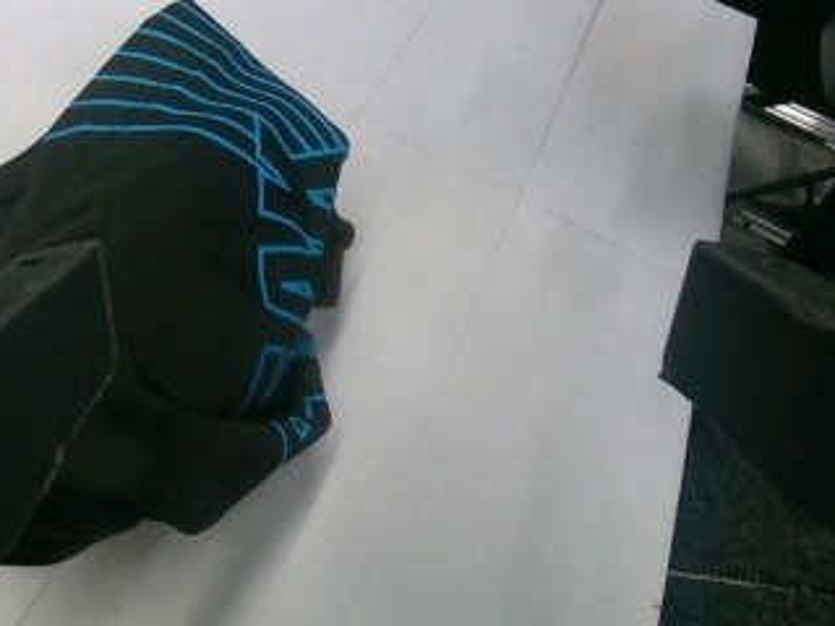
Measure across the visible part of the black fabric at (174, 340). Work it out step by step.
Real size: about 14.3 cm
Endpoints: (99, 71), (223, 516)
Size in pixels = sqrt((223 - 99)^2 + (516 - 71)^2) = 462 px
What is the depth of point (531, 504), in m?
0.221
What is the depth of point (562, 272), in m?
0.274
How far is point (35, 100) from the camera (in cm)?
25.8
